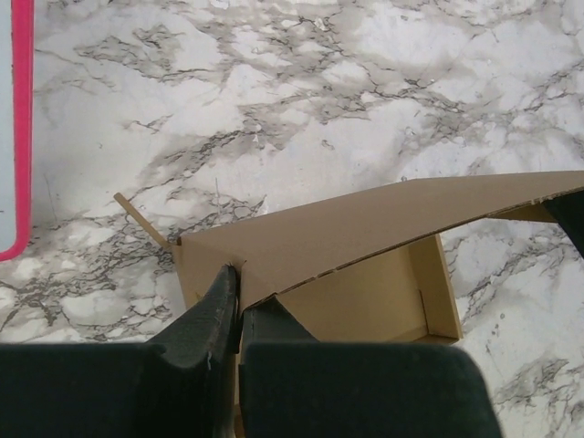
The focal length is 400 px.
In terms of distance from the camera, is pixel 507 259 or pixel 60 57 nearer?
pixel 60 57

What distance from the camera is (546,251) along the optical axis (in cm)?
42.1

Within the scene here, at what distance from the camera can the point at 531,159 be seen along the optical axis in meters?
0.424

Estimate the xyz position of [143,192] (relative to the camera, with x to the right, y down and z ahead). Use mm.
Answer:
(-102, -18, 265)

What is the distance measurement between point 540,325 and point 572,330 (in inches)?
1.87

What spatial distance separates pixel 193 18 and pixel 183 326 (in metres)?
0.273

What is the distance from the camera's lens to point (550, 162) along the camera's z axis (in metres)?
0.436

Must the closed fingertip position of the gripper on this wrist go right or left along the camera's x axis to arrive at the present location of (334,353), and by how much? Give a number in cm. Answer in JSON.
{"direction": "right", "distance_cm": 2.2}

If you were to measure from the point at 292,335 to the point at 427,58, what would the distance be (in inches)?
14.45

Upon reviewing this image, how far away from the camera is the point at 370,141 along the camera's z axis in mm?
345

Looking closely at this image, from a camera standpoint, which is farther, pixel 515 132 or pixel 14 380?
pixel 515 132

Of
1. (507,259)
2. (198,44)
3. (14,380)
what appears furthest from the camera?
(507,259)

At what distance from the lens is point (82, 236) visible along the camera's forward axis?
24.8 centimetres

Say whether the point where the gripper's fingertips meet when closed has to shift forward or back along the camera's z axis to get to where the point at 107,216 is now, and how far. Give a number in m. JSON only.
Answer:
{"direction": "forward", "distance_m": 0.107}

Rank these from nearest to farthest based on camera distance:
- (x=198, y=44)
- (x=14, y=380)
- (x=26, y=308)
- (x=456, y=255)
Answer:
(x=14, y=380) < (x=26, y=308) < (x=198, y=44) < (x=456, y=255)

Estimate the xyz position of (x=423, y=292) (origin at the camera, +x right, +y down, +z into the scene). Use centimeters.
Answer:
(10.8, 6.1, 33.2)

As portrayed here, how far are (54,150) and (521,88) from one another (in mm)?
442

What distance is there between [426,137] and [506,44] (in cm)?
15.5

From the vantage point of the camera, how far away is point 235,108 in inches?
11.74

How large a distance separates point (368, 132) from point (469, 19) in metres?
0.178

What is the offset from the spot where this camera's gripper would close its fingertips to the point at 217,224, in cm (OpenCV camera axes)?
(-3.6, -1.7, 13.7)

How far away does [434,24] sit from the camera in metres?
0.387

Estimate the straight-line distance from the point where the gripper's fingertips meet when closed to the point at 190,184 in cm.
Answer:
14.9

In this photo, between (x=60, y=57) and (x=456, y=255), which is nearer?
(x=60, y=57)

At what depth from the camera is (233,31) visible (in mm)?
303

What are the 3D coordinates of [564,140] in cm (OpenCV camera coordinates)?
(29.4, -8.4, 44.8)

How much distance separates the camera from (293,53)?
32.2cm
